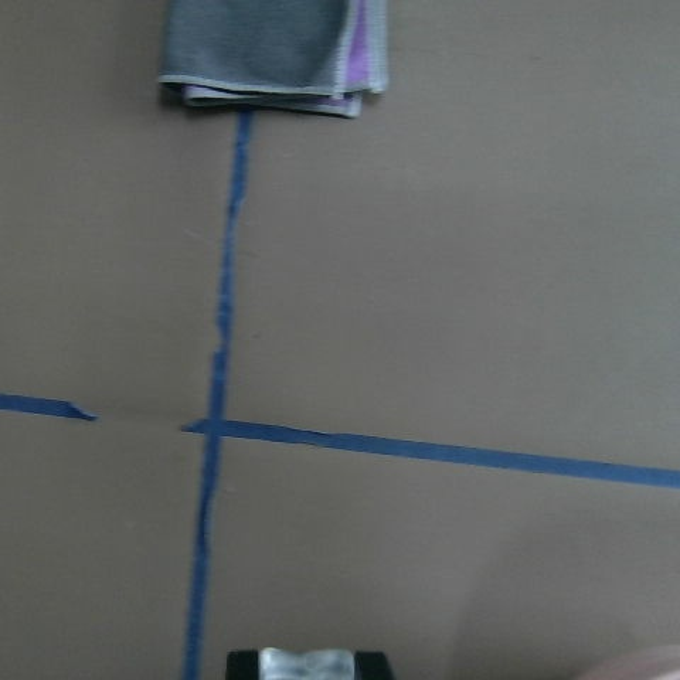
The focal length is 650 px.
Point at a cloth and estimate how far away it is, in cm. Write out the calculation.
Location: (301, 55)
Endpoints: (163, 58), (386, 58)
Span in pixels = 386 − 163 = 223 px
Real span ≈ 13.6 cm
Depth = focal length × real span ÷ span in pixels = 650 × 13.6 ÷ 223 = 39.6 cm
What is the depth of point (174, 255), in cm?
40.8
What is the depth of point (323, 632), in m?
0.383
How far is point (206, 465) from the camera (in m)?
0.397
